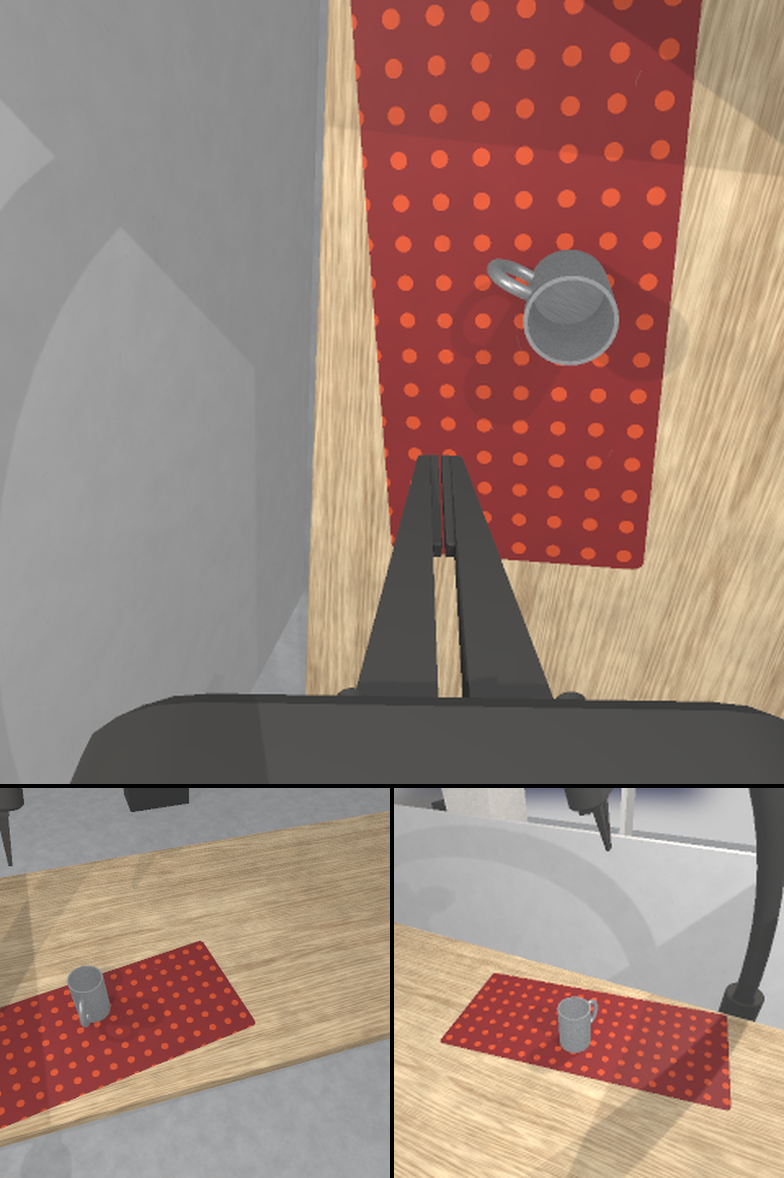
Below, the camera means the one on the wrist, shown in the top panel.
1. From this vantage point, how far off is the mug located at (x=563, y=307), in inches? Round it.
21 in
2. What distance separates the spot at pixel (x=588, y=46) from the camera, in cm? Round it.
47 cm
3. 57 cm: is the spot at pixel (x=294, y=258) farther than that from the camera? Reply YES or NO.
YES
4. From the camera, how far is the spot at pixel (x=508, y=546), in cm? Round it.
65 cm
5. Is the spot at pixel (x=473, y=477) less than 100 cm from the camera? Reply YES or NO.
YES
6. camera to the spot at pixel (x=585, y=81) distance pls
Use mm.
479 mm
